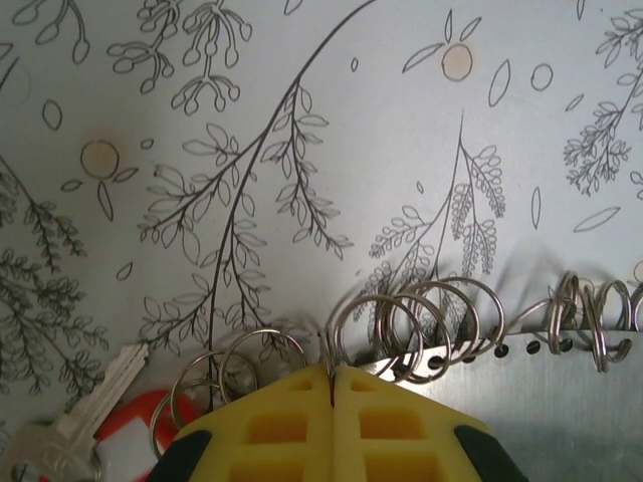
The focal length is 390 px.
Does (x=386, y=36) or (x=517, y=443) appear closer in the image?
(x=386, y=36)

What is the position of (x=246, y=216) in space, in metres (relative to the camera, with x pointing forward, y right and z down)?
(0.099, -0.020, -0.006)

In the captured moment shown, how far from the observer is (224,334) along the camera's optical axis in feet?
0.341

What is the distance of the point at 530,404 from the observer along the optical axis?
0.115 m

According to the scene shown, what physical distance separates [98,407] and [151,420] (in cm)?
1.4

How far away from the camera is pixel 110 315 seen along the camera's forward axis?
3.94 inches

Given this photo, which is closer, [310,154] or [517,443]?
[310,154]

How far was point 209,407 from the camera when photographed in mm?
108

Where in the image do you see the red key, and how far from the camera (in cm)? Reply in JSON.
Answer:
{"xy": [136, 415], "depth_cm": 10.6}

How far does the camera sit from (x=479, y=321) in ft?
0.354

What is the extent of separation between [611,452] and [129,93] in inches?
6.72

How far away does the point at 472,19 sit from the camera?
0.309 feet

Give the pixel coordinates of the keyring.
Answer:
(593, 315)

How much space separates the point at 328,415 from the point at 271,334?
4.0 centimetres

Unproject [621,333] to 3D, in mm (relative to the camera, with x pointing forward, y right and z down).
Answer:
(112, 86, 27)

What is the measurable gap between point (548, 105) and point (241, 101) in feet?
0.256

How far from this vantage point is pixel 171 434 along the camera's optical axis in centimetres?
10.7

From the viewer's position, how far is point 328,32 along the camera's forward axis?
92mm
